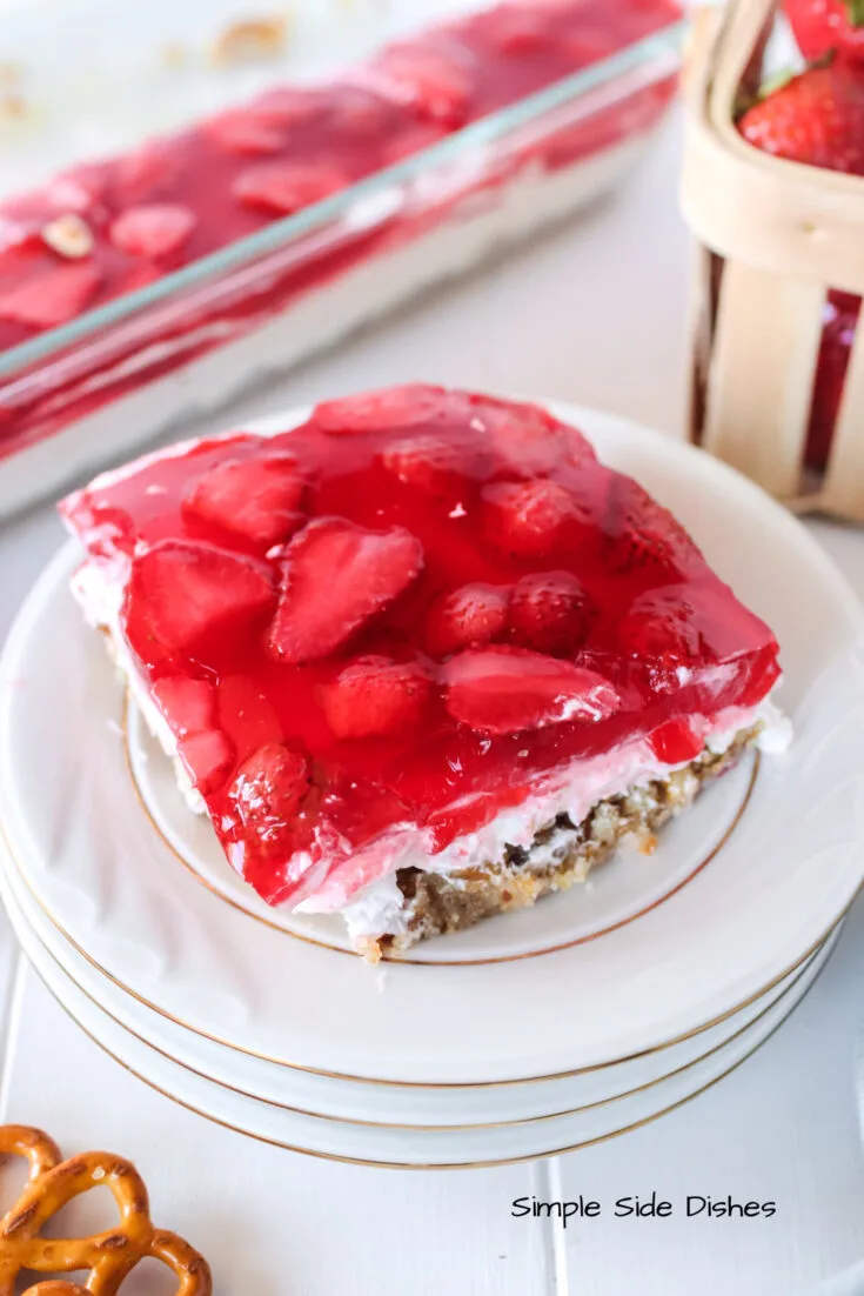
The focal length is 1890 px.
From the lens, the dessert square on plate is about 304 mm away.
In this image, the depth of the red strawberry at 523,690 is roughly 294 mm.
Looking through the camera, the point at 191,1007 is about 282 mm away.
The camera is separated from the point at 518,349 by 450 mm.
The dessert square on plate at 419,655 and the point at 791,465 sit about 116 mm from each other.
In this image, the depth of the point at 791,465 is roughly 384 mm.
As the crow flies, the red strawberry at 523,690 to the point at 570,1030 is 52 mm.
